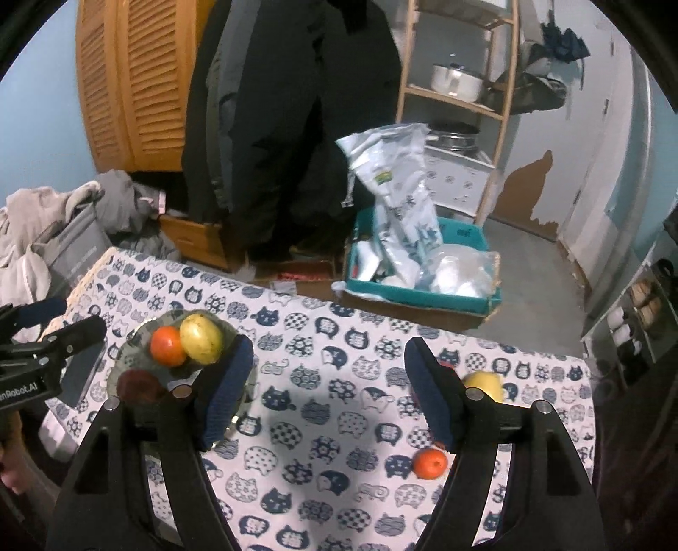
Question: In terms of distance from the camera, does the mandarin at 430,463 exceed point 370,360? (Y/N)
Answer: N.

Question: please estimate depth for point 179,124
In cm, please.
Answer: Looks like 58.0 cm.

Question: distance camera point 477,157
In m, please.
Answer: About 0.641 m from the camera.

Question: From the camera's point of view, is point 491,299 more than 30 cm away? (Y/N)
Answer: Y.

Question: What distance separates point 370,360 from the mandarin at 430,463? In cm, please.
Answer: Around 18.1 cm.

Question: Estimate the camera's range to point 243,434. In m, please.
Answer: The depth is 0.281 m.

